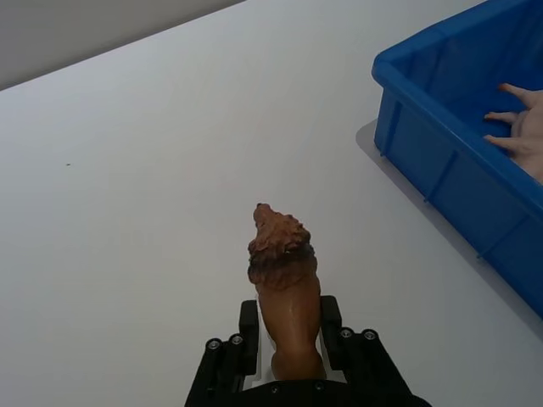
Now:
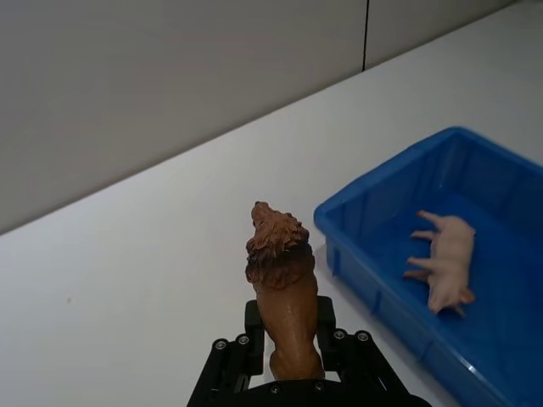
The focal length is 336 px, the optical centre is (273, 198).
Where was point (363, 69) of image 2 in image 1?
out of view
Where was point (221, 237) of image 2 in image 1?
[245, 107]
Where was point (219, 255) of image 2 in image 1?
[242, 125]
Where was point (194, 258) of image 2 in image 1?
[212, 126]
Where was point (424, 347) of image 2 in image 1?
[501, 233]
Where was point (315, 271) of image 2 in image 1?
[357, 150]
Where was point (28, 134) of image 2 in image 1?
out of view
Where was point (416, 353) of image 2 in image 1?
[480, 244]
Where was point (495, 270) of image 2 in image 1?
out of view
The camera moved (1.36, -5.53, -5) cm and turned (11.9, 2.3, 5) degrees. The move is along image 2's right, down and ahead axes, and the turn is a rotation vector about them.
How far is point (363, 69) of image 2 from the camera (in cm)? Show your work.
In image 1: out of view, so can't triangulate
Depth by eye ≈ 56.8 cm
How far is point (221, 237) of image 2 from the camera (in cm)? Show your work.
In image 1: (245, 107)
Lens distortion: small
Without the rotation = (245, 107) rotated by (-11.9, -2.3, -5) degrees = (228, 182)
Shift in y = 182 − 237 = -55 px
Pixels from centre = 182 − 198 = -16 px
Depth = (focal length × move down − pixels from centre × move ahead) ÷ shift = (336 × (-5.53) − (-16) × (-5)) ÷ (-55) = (-1858.08 − 80) ÷ (-55) = -1938.08 ÷ (-55) = 35.2 cm
